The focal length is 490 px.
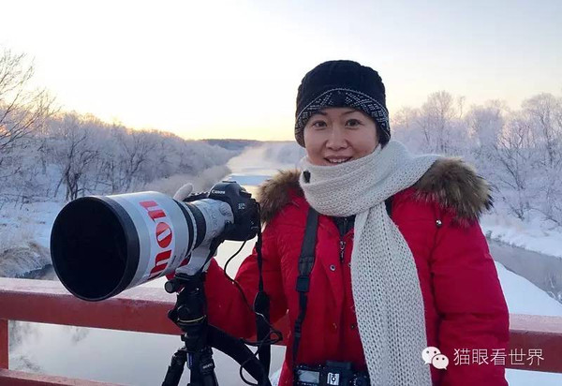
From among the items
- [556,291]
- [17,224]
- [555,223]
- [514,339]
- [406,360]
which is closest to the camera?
[406,360]

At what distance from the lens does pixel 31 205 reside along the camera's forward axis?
608 inches

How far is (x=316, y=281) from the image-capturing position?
3.66ft

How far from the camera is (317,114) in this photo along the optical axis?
3.86 ft

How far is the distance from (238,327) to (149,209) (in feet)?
1.87

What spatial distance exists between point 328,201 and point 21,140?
50.4 ft

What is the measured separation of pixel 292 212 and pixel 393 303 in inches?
13.8

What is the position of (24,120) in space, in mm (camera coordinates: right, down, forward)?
(-7440, -2108, 14328)

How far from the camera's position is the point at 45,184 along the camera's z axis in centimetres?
1778

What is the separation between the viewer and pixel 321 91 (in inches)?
45.8

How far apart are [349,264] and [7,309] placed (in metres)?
1.25

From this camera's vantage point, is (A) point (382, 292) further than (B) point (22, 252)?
No

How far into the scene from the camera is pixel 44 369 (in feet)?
18.3

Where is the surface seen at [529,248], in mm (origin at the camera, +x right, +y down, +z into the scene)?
(7620, 1708, 15117)

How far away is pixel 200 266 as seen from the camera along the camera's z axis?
1049mm

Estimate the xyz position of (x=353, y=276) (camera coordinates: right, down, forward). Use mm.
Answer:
(157, 181, 1065)

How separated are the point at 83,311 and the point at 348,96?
111 centimetres

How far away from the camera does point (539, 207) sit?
17.8 metres

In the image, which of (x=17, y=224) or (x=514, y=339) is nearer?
(x=514, y=339)

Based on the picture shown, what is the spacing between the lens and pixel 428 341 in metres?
1.06

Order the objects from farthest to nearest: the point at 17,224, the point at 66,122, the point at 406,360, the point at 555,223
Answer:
the point at 66,122
the point at 555,223
the point at 17,224
the point at 406,360

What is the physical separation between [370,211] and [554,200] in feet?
61.2

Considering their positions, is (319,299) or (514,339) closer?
(319,299)
